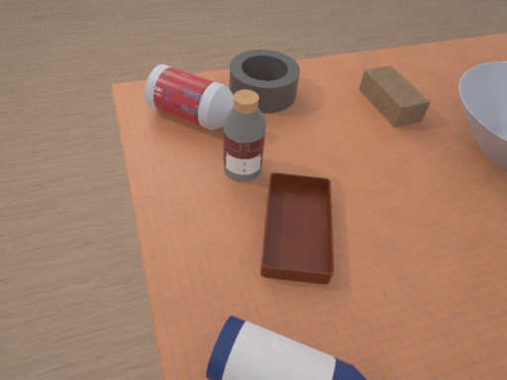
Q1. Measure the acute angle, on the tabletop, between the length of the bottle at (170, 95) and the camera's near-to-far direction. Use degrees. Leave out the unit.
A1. 67

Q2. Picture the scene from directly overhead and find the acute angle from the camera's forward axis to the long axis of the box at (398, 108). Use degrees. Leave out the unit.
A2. 24

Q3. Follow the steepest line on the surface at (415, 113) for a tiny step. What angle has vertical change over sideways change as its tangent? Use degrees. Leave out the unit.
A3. 90

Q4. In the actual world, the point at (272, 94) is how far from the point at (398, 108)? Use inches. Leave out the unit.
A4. 7.6

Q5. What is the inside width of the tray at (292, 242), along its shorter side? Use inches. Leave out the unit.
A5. 3.0

